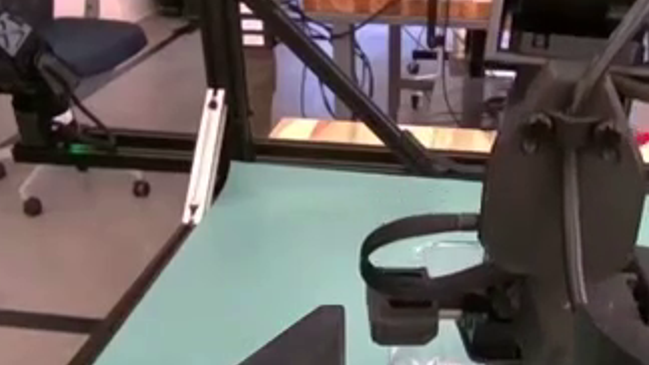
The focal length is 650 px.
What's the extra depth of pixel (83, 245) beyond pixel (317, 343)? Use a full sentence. From the viewpoint, pixel (83, 245) is farther than pixel (317, 343) by approximately 212 cm.
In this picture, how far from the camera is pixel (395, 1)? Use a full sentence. Measured from the camera, pixel (395, 1) is 164 cm away.
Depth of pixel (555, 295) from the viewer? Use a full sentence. Pixel (555, 295) appears at a camera distance of 23 cm.
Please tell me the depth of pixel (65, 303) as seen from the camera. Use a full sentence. Pixel (65, 303) sits 194 cm from the camera.
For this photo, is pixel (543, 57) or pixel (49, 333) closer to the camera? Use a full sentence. Of pixel (543, 57) and pixel (49, 333), nearest the camera position is pixel (543, 57).
